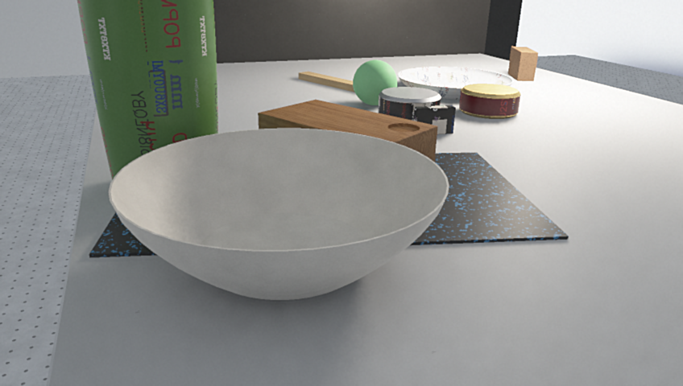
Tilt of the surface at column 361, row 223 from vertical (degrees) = 49
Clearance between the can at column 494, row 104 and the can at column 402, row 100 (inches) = 1.7
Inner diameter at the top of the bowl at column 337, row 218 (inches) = 8.5
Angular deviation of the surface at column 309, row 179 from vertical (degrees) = 44
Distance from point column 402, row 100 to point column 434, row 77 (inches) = 12.6
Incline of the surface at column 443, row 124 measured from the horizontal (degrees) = 90
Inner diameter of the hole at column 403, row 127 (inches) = 1.2
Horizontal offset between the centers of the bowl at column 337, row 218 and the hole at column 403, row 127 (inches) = 6.8
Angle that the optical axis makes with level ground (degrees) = 23
